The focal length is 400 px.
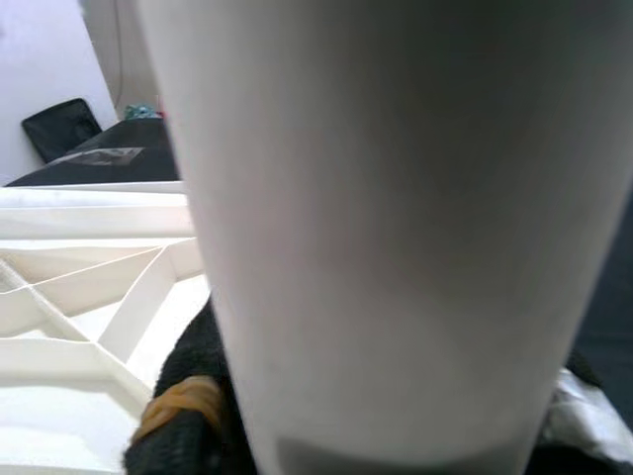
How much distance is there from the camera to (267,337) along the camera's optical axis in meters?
0.061

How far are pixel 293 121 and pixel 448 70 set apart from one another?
0.018m

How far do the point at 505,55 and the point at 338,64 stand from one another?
0.057 ft

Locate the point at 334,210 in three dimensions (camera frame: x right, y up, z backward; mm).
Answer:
(2, 3, -49)

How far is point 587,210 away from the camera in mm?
50

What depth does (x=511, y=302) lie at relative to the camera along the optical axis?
0.175 feet

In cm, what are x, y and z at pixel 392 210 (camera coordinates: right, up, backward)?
(0.9, 0.2, -4.8)

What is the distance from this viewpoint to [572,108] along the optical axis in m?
0.044

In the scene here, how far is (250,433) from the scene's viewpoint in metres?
0.067

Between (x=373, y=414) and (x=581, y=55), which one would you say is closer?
(x=581, y=55)

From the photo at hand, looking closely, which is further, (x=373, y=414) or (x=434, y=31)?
(x=373, y=414)

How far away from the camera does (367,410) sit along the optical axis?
6.2 cm

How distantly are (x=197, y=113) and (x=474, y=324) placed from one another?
46 mm

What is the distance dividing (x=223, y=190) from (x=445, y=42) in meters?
0.032

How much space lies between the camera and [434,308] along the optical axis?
53mm

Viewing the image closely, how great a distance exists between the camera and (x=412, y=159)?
0.046 m

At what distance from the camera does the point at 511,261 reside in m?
0.051

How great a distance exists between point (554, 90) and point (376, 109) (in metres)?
0.019

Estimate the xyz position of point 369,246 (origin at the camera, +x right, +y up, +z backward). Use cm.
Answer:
(0.7, -0.2, -5.0)
